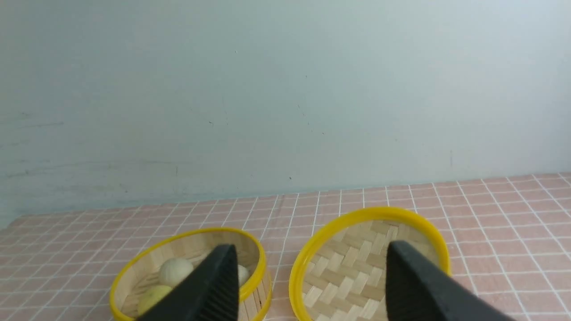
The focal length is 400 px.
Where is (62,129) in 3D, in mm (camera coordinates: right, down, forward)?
(-545, -90, 955)

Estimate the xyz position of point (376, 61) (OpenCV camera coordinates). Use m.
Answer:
(0.157, -0.203, 0.771)

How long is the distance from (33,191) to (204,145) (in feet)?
1.620

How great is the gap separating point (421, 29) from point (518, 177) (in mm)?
351

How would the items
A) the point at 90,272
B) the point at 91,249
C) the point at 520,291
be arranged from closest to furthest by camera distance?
the point at 520,291, the point at 90,272, the point at 91,249

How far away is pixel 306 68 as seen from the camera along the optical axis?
2.625 feet

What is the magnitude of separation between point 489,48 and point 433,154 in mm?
222

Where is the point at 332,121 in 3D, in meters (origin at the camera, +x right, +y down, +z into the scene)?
(0.079, -0.097, 0.838)

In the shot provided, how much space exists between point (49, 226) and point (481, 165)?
0.978m

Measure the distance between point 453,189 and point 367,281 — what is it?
0.339 meters

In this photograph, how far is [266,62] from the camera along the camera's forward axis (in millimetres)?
807

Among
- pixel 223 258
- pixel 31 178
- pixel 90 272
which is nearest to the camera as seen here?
pixel 223 258

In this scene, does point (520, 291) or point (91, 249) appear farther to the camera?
point (91, 249)

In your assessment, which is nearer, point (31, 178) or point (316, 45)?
point (316, 45)

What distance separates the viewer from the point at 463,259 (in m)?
0.609

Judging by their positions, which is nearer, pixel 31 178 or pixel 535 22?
pixel 535 22

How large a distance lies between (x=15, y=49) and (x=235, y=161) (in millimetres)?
534

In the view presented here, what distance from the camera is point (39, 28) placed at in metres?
0.852

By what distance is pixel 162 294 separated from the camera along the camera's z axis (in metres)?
0.550

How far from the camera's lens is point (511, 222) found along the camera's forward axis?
0.675 meters

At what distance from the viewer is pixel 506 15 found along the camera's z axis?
2.298 ft

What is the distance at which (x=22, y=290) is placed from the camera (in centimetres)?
73.1

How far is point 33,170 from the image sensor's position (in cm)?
101.4
